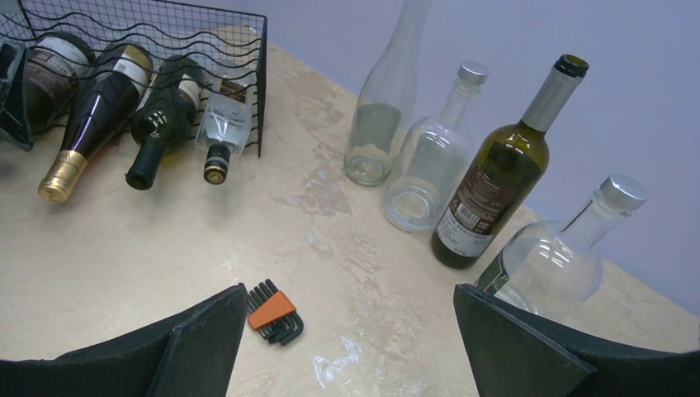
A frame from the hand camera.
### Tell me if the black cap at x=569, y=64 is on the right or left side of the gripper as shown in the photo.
right

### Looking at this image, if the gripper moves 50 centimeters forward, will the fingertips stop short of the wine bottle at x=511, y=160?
no

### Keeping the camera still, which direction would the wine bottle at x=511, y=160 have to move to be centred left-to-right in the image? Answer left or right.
left

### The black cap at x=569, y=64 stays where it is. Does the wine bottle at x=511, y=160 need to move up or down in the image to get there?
up

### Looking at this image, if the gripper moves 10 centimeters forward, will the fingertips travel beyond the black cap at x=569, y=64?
no

